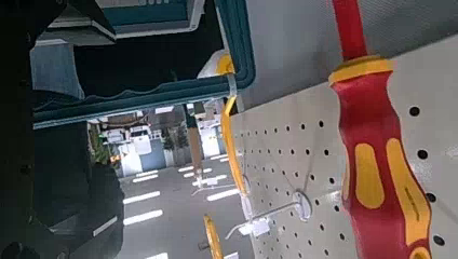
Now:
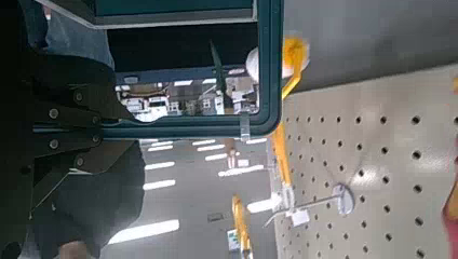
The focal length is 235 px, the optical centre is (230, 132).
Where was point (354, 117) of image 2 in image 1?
[299, 124]
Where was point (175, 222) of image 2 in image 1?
[164, 256]
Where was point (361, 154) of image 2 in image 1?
[310, 159]
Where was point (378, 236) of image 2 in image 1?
[334, 237]
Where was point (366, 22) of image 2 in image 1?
[301, 38]
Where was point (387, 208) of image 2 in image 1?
[336, 208]
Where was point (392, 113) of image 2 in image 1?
[327, 117]
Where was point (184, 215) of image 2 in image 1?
[172, 247]
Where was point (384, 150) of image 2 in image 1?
[326, 152]
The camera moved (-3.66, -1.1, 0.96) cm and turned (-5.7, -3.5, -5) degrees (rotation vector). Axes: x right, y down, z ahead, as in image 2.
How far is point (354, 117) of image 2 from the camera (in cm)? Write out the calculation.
Same point in image 1: (299, 124)
Lens distortion: small
With the camera's turn undone = (299, 124) rotated by (5.7, 3.5, 5) degrees = (317, 107)
Disparity in x = 317 - 354 = -37 px
Pixels from centre = 317 - 230 = 87 px
Depth = (focal length · move right - pixels from centre · move ahead) / disparity = (235 · (-3.66) - 87 · 0.96) / (-37) = (-860.1 - 83.52) / (-37) = -943.62 / (-37) = 25.5 cm
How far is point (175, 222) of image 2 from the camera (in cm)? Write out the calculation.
Same point in image 1: (164, 256)
Lens distortion: small
With the camera's turn undone = (164, 256) rotated by (5.7, 3.5, 5) degrees = (173, 221)
Disparity in x = 173 - 175 = -2 px, too small to triangulate
Estimated depth ≈ 343.5 cm
